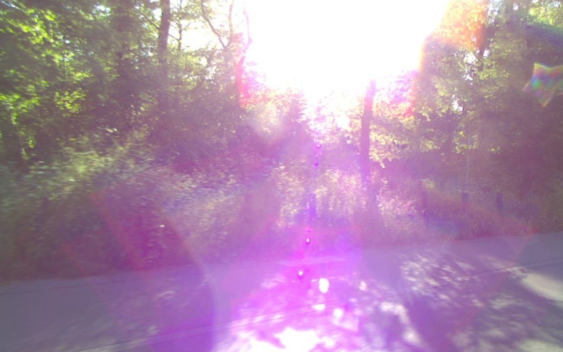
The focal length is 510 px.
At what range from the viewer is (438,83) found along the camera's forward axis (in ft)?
50.4

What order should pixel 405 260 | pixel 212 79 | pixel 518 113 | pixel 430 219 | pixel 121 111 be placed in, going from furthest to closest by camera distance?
1. pixel 212 79
2. pixel 121 111
3. pixel 518 113
4. pixel 430 219
5. pixel 405 260

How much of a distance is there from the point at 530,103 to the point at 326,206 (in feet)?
28.9

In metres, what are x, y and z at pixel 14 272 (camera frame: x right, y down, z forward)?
(-3.27, 1.13, 6.52)

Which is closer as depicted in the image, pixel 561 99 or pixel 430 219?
pixel 430 219

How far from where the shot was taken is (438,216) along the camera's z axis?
39.4ft

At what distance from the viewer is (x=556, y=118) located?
1579 cm

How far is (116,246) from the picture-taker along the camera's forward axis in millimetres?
7192

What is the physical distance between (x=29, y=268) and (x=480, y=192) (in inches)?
404

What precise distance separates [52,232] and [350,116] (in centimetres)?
796

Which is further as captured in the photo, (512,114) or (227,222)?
(512,114)

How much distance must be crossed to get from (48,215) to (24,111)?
9.01 m

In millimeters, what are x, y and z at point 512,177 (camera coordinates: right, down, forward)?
(7089, 41, 15366)

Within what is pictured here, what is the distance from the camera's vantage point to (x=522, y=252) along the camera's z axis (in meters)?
9.26

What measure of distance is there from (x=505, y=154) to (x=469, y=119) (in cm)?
155

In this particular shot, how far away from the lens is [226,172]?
8719mm

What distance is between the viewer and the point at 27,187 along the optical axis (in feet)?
24.0

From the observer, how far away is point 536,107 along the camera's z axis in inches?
603

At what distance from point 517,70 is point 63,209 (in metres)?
12.9

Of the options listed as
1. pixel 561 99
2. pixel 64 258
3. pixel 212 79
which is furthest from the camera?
pixel 212 79

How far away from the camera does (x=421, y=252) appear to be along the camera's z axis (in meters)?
9.11

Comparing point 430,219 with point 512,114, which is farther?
point 512,114

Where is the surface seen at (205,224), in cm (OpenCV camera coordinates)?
(-117, 74, 816)
